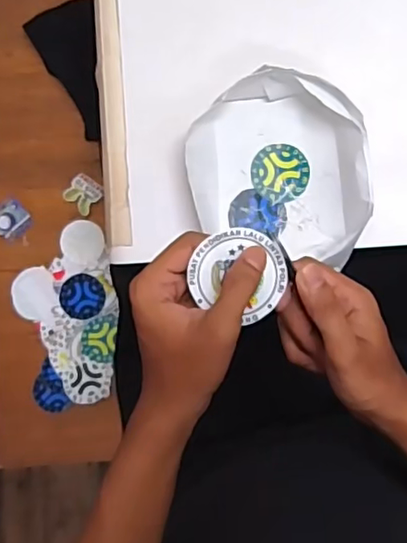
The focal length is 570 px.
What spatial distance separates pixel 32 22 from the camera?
74.4 centimetres

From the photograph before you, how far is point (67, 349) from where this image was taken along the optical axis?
2.416ft

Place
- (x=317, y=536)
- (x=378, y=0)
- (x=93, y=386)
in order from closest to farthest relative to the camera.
1. (x=317, y=536)
2. (x=378, y=0)
3. (x=93, y=386)

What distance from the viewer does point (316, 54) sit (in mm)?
556

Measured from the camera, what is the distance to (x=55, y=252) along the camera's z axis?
757mm

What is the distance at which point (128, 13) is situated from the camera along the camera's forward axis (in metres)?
0.58

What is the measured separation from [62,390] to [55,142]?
0.32 metres

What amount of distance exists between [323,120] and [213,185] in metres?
0.12

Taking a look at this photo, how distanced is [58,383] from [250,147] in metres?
0.39

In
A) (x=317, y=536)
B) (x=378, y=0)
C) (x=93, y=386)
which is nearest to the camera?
(x=317, y=536)

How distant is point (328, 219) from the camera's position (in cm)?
54.3

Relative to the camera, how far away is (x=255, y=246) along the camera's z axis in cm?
37.7

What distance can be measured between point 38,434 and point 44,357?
9.2 cm

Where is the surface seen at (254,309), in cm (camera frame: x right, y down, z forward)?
(3.5, 2.5, 38.4)

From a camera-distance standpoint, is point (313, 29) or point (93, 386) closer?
point (313, 29)

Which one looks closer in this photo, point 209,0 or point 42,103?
point 209,0

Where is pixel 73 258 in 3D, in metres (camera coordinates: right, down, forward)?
(-0.161, -0.018, 0.748)

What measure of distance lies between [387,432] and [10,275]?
532 millimetres

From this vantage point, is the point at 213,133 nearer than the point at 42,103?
Yes

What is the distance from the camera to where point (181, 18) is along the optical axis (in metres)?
0.58

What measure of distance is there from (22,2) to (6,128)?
0.17 meters

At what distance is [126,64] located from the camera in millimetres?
579

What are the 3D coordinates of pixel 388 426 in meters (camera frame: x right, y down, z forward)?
(0.131, 0.109, 0.393)
